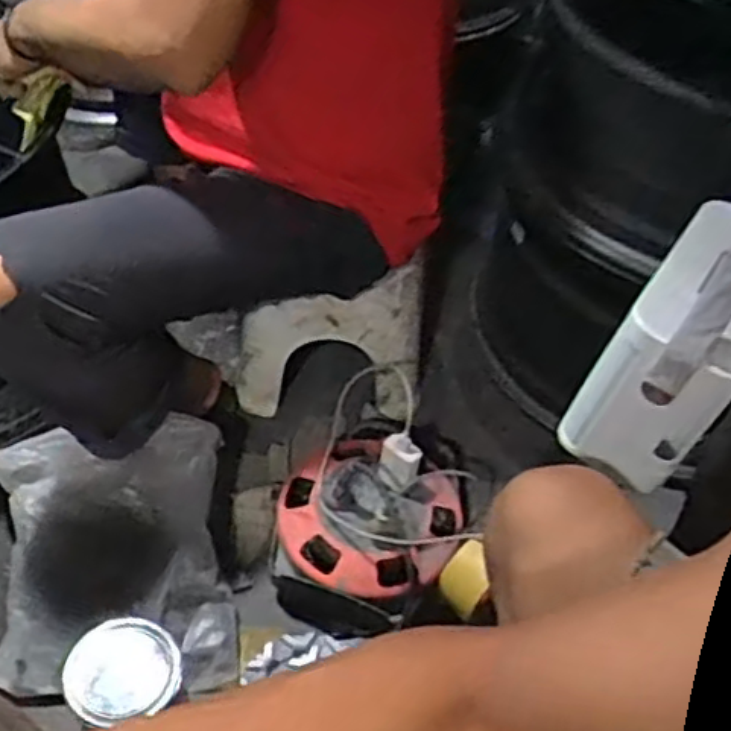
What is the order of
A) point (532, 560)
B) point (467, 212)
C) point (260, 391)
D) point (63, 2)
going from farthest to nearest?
point (467, 212) > point (260, 391) > point (63, 2) > point (532, 560)

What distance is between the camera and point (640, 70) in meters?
0.78

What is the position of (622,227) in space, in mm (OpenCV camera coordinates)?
(253, -136, 896)

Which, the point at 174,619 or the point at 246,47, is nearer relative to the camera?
the point at 246,47

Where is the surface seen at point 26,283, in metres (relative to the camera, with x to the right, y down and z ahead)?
(-0.272, -0.066, 0.709)

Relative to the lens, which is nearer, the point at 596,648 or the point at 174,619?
the point at 596,648

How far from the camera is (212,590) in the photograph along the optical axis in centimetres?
92.6

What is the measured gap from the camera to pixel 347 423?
1.08m

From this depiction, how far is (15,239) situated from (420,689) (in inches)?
19.88

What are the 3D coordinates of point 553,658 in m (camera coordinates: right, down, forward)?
(0.081, 0.127, 0.388)

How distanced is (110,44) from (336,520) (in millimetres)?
504

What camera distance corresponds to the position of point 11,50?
2.819 feet

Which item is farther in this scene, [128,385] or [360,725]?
[128,385]

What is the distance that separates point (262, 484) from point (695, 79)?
2.062 ft

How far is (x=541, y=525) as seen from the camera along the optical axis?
0.62 m

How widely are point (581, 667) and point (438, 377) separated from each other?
30.65 inches

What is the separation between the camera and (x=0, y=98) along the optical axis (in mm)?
925

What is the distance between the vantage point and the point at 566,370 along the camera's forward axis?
98.5cm

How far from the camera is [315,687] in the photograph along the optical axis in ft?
1.37

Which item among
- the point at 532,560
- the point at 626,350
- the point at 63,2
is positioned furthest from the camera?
the point at 63,2

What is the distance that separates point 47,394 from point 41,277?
6.21 inches

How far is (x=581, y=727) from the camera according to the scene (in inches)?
15.66

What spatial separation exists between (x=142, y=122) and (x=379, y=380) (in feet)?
1.55
